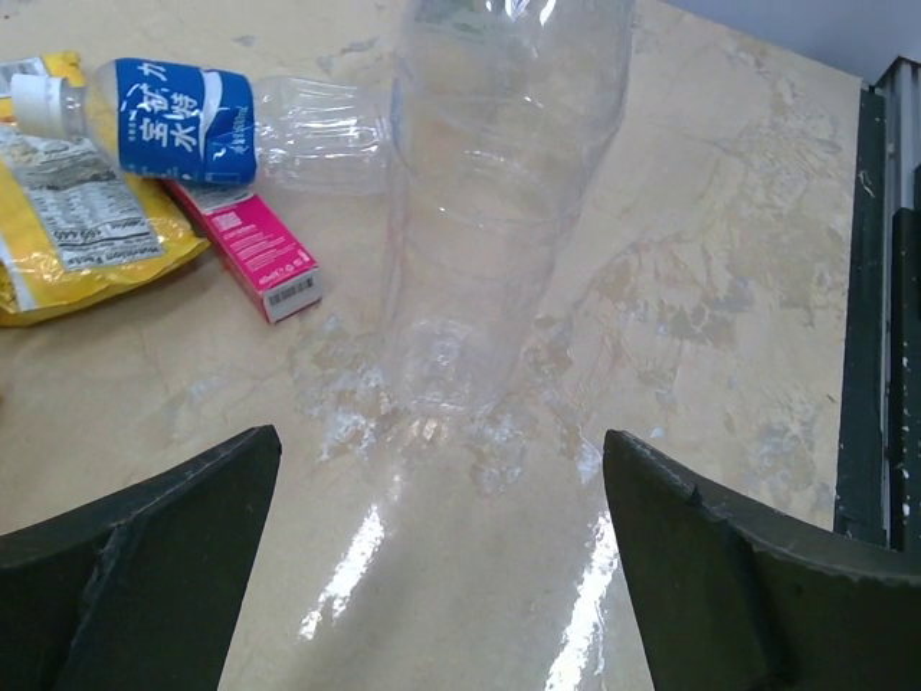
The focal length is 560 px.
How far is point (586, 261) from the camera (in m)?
0.391
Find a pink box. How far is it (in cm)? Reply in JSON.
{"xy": [252, 252], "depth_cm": 31.1}
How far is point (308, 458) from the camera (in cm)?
28.8
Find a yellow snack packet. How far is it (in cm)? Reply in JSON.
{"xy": [72, 232], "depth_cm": 29.7}
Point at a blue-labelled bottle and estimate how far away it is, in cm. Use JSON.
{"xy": [189, 121], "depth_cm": 29.9}
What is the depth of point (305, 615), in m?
0.250
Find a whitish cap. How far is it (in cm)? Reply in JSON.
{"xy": [43, 105], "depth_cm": 28.3}
